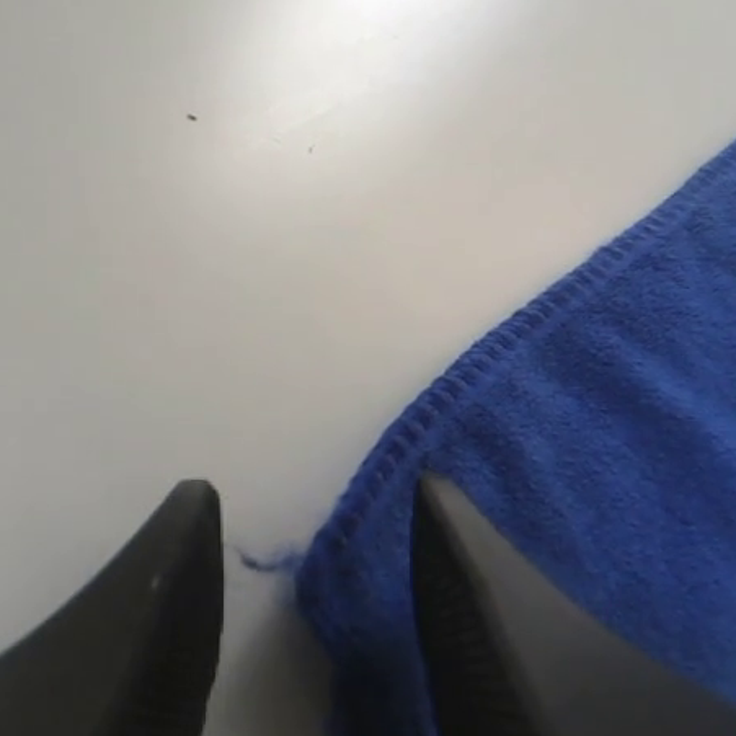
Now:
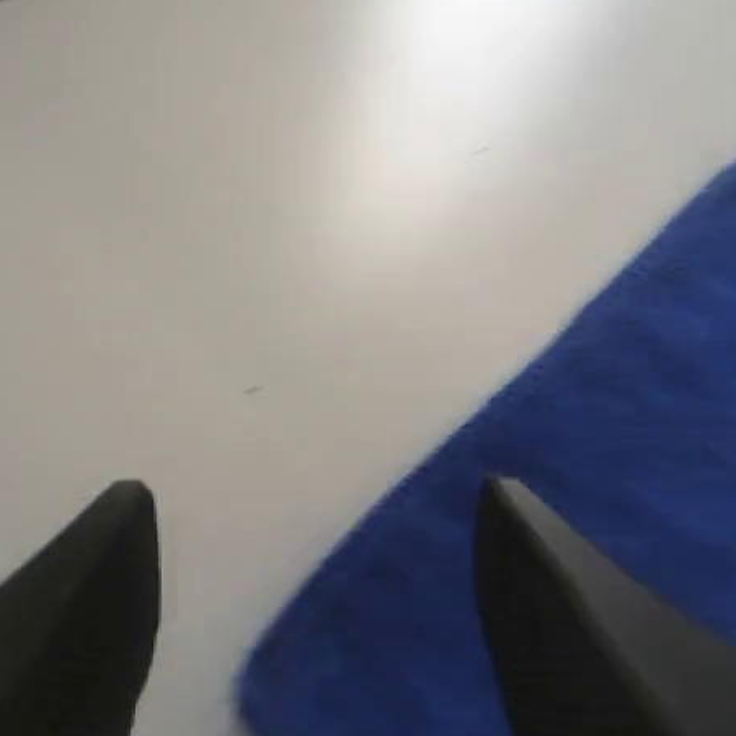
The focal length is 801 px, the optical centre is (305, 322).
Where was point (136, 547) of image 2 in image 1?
on the gripper
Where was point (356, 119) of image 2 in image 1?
out of view
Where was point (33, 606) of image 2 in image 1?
on the gripper
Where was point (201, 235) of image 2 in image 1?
out of view
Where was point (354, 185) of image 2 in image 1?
out of view
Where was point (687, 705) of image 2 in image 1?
on the gripper
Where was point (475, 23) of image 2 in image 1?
out of view
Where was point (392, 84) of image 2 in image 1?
out of view
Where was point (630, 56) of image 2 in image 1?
out of view
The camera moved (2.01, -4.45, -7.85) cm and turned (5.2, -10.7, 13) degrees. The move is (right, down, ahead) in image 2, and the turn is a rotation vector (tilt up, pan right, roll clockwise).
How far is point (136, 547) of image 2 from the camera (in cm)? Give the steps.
Match in image 1: it moves with the camera, so can't triangulate
Estimated depth ≈ 10.4 cm
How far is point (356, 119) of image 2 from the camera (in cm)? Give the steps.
Match in image 1: out of view, so can't triangulate
Estimated depth ≈ 32.6 cm
